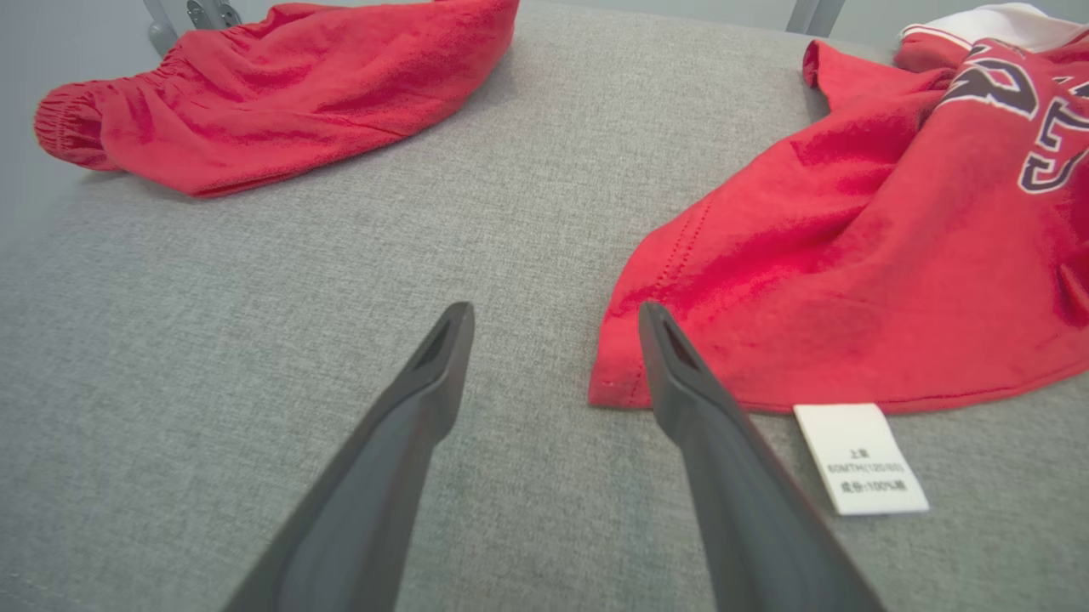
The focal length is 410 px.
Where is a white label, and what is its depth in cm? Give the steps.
Location: (859, 460)
Edges: (837, 404), (885, 514)
Size in the image = √((885 − 837)² + (514 − 404)²) = 120 px
True size ≈ 3.2 cm
Depth = focal length × true size / size in the image = 410 × 3.2 / 120 = 10.9 cm
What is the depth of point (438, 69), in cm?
19.4
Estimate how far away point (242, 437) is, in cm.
12.8
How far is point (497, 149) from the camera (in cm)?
20.3
